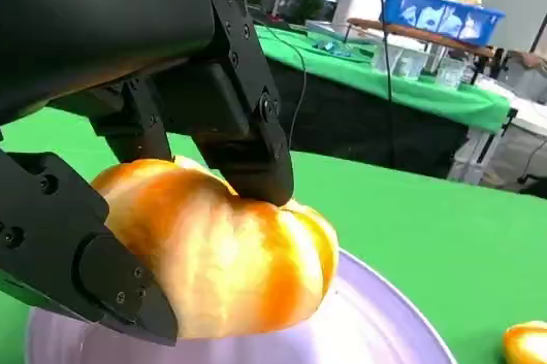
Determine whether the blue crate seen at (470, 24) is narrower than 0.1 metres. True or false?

true

